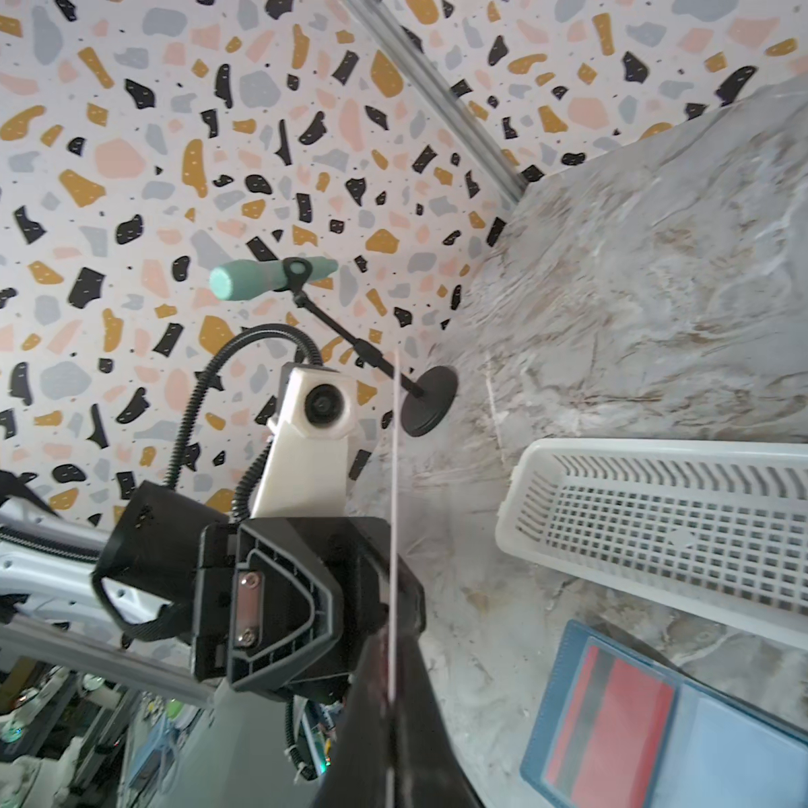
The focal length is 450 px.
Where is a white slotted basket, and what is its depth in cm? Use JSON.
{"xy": [703, 526], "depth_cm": 32.1}
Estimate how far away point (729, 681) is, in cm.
26.8
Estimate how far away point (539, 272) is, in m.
0.660
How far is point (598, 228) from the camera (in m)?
0.602
